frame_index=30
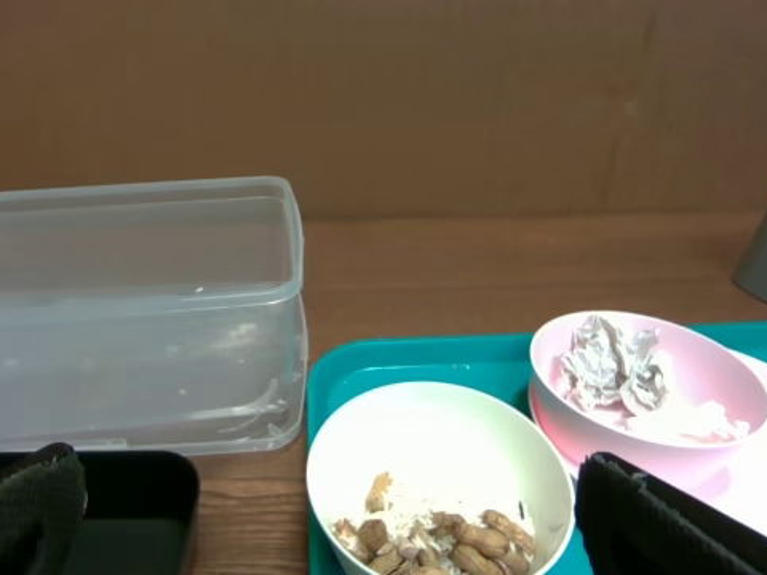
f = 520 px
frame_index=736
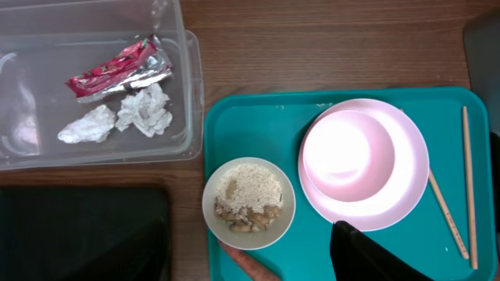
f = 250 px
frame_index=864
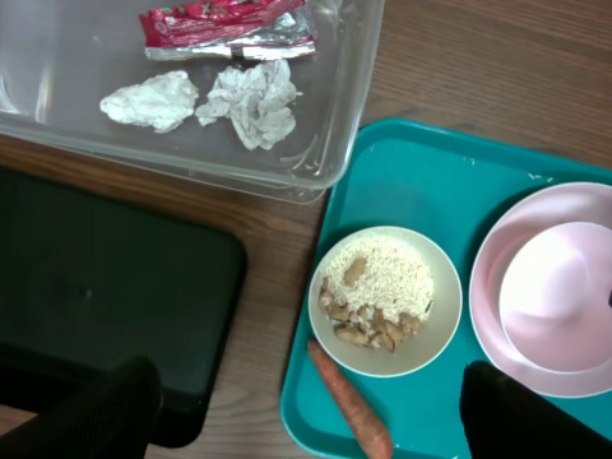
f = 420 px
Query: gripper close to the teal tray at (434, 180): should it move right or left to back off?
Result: left
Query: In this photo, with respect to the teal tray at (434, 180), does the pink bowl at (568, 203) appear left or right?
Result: right
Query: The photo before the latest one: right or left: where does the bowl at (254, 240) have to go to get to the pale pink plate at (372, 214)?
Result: right
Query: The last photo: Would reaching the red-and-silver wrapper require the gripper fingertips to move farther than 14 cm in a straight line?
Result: yes
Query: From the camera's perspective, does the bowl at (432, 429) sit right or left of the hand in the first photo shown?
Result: right
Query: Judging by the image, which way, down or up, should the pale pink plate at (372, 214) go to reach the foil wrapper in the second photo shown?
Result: up
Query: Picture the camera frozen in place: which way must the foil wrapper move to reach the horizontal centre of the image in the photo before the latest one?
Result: right
